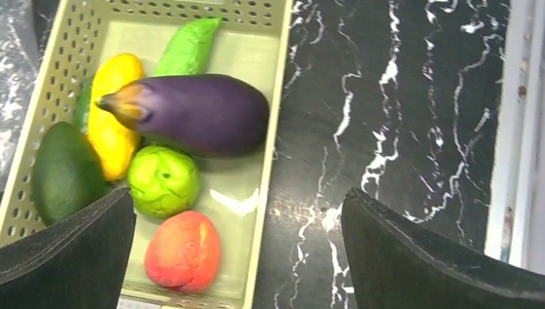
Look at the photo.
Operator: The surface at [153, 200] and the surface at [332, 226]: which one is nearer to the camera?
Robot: surface at [153, 200]
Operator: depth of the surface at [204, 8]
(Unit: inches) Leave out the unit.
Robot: 16.2
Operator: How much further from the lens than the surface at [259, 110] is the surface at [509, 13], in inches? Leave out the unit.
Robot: 3.7
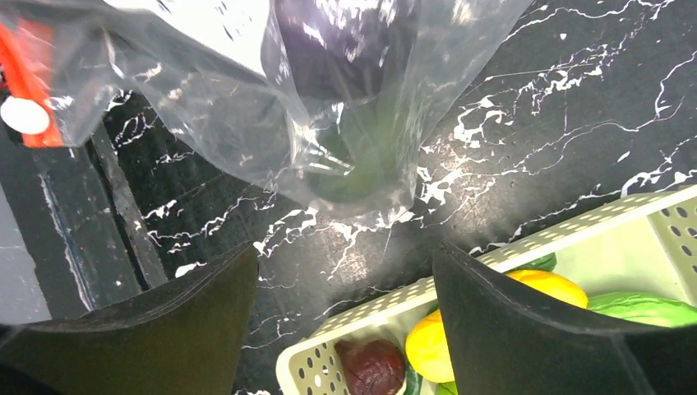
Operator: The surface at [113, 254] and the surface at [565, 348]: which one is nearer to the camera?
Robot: surface at [565, 348]
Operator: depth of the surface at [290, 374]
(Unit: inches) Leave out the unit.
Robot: 9.5
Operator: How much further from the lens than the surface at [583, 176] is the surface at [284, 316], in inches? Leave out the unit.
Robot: 2.3
